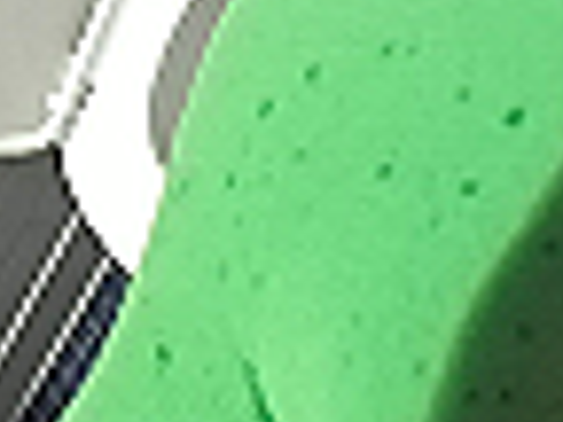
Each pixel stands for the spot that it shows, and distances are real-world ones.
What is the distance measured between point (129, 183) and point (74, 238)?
1.955 feet

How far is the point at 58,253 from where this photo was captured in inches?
44.56

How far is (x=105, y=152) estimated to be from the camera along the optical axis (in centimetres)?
61.1

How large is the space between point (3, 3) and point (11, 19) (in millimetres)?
14

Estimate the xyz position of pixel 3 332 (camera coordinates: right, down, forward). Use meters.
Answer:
(-0.472, 0.206, 1.139)

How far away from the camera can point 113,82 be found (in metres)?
0.619

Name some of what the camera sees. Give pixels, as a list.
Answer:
- bright green sponge [473,199]

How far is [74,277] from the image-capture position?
1179mm

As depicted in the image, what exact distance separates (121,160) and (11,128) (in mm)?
110

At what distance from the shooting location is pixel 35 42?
600 millimetres

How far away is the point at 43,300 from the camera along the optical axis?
115.8 centimetres

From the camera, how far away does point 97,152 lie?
0.615 m

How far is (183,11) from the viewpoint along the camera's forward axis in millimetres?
598

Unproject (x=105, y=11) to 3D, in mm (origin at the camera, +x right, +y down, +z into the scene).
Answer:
(-160, -182, 611)

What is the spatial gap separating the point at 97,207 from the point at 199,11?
0.644ft
